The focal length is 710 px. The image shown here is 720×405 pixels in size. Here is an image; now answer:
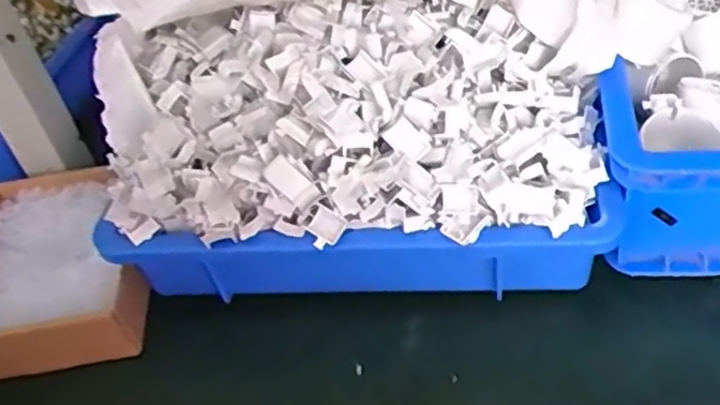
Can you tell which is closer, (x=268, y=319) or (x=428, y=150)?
(x=428, y=150)

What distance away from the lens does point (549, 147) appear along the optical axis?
1.584ft

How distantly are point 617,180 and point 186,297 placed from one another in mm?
339

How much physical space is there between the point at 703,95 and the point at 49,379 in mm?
528

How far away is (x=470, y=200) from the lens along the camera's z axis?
0.46 meters

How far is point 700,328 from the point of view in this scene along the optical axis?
0.49 meters

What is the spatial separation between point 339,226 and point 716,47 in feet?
1.14

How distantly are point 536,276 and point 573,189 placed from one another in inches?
2.95

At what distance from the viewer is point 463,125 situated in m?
0.48

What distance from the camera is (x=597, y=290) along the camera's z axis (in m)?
0.52

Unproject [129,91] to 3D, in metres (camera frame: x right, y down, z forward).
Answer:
(-0.165, -0.080, 0.526)

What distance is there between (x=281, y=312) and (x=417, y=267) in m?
0.12

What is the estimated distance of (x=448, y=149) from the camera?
47.4 centimetres

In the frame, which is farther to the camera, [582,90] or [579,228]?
[582,90]

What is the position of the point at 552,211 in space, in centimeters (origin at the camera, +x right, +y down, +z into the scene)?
(13.0, 0.6, 46.7)

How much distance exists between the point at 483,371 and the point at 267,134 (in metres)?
0.22

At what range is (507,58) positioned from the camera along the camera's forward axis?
1.630ft

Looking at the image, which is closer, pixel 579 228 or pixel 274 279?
pixel 579 228

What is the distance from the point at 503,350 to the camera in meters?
0.50

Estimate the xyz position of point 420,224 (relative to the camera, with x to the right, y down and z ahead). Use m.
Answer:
(0.042, 0.015, 0.479)

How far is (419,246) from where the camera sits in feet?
1.57
